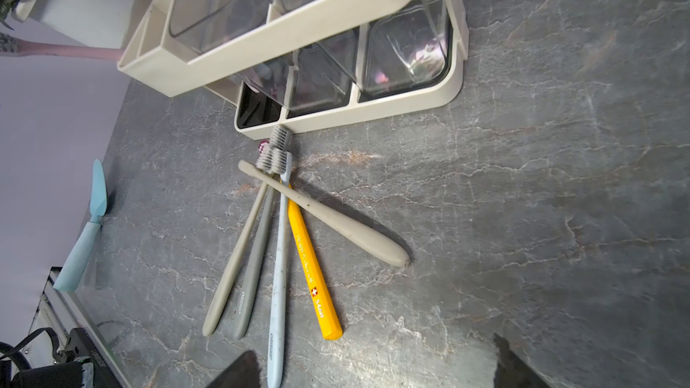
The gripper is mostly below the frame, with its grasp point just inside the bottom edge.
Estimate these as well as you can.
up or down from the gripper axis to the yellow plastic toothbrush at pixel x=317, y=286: down
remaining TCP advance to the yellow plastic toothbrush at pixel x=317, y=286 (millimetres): 98
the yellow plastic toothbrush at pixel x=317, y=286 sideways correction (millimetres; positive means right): -44
